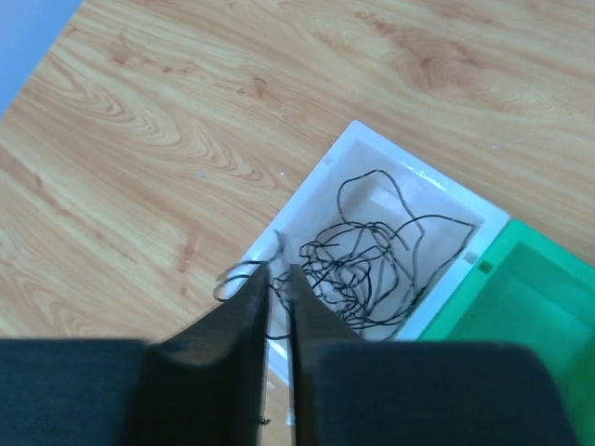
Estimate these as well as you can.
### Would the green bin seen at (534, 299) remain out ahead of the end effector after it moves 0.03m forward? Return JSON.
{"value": true}

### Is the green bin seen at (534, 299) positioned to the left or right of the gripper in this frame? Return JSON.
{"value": "right"}

